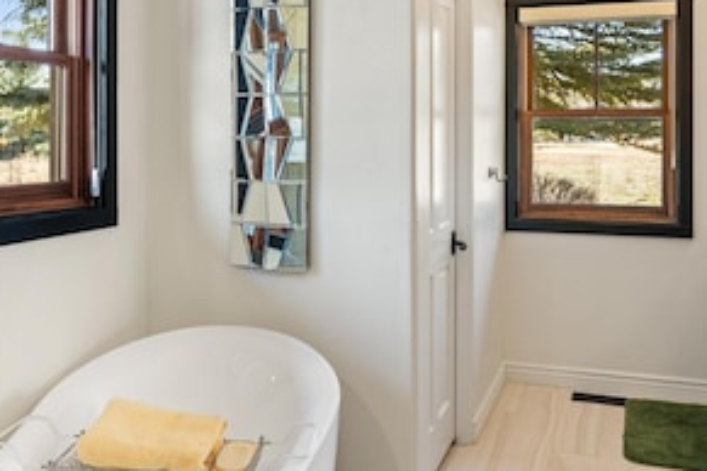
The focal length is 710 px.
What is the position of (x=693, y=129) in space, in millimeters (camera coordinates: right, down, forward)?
(1786, -560, 3632)

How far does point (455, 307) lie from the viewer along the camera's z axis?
128 inches

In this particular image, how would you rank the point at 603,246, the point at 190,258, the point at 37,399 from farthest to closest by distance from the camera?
1. the point at 603,246
2. the point at 190,258
3. the point at 37,399

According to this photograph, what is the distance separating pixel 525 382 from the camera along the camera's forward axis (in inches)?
162

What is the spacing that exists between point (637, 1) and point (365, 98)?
2112 millimetres

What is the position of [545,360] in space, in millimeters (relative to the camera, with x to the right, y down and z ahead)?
(1079, 680, 4080)

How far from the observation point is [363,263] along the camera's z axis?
8.05 feet

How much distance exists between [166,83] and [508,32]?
6.90ft

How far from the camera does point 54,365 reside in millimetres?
2360

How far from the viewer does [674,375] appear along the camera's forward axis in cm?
384

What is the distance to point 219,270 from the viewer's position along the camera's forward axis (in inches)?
105

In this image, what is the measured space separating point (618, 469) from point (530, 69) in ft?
6.94

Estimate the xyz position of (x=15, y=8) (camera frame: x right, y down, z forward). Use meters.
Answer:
(-1.06, -0.72, 2.19)

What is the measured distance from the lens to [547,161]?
13.2ft

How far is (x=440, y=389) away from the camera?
303 centimetres

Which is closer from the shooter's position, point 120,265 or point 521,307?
point 120,265

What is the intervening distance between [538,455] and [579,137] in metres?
1.72

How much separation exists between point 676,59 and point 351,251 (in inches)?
91.2

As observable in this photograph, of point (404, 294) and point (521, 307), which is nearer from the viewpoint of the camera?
point (404, 294)

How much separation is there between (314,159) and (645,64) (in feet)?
7.43

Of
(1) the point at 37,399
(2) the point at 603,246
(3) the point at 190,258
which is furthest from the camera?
(2) the point at 603,246

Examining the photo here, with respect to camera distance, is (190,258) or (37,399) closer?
(37,399)

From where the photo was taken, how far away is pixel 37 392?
2295 millimetres
